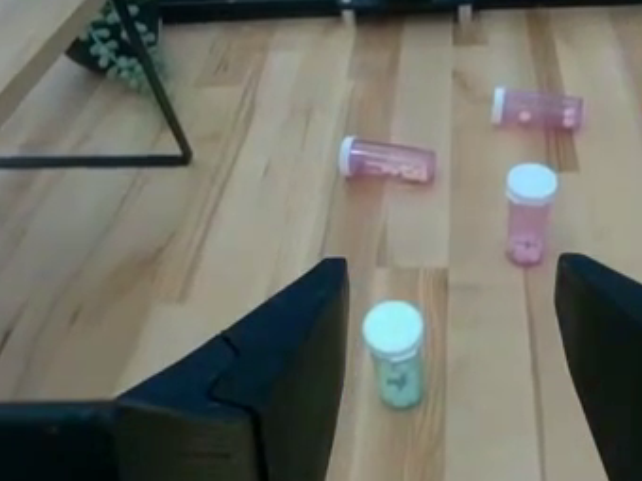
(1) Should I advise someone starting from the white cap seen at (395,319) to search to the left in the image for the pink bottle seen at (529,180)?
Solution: no
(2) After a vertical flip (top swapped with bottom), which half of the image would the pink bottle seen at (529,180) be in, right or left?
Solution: right
